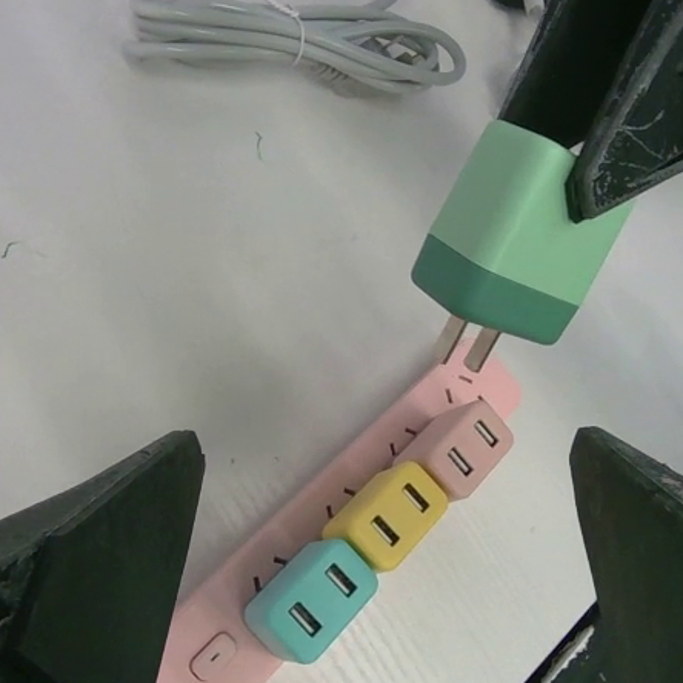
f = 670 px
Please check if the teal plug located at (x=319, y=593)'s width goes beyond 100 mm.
nope
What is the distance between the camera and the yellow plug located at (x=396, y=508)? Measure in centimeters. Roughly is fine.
25 cm
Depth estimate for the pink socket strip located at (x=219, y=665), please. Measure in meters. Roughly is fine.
0.25 m
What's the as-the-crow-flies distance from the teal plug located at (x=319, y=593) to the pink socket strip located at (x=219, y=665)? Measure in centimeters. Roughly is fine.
6 cm
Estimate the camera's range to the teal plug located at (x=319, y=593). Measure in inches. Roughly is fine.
9 in
